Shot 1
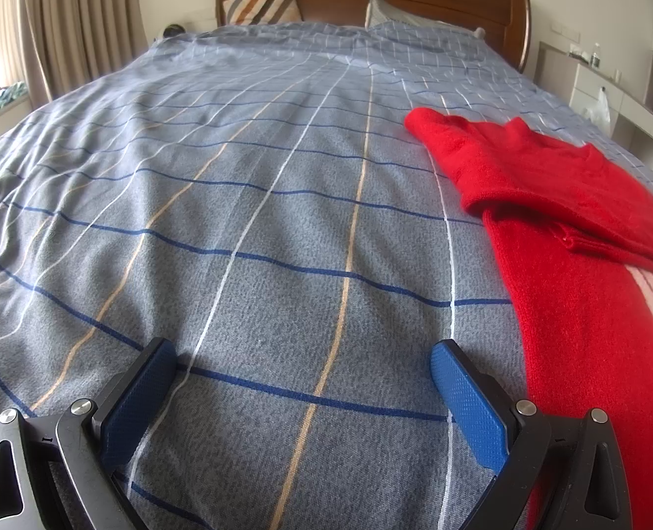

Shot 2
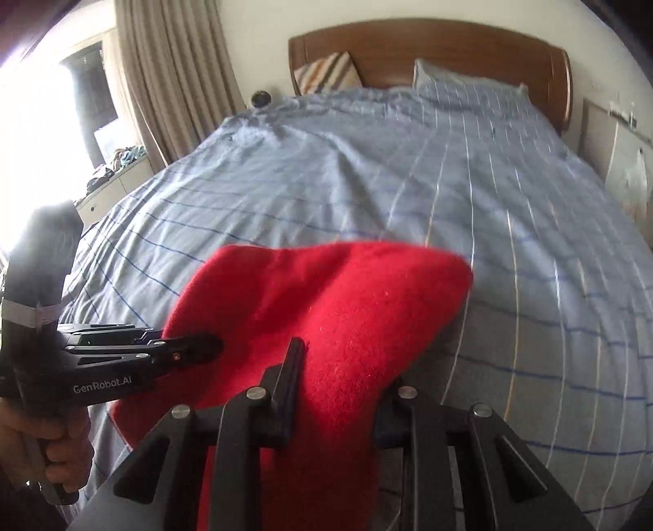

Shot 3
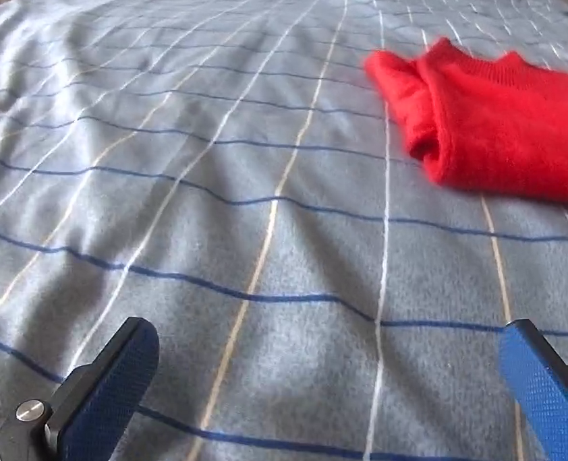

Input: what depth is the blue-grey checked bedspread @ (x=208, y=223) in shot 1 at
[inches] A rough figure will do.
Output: 5
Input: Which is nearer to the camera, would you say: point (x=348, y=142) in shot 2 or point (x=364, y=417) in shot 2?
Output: point (x=364, y=417) in shot 2
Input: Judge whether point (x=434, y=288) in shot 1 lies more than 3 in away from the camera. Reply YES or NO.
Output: YES
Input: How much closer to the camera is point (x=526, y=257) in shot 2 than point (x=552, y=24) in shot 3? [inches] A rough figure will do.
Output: 18
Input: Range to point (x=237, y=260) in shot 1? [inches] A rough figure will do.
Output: 5
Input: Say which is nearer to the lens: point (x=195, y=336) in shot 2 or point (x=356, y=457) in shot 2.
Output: point (x=356, y=457) in shot 2
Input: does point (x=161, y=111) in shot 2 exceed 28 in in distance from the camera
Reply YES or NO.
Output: YES
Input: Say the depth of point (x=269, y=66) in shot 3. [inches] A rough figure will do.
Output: 12
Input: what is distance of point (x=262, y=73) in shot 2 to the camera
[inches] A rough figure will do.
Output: 58
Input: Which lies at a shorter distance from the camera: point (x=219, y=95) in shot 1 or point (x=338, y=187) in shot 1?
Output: point (x=338, y=187) in shot 1
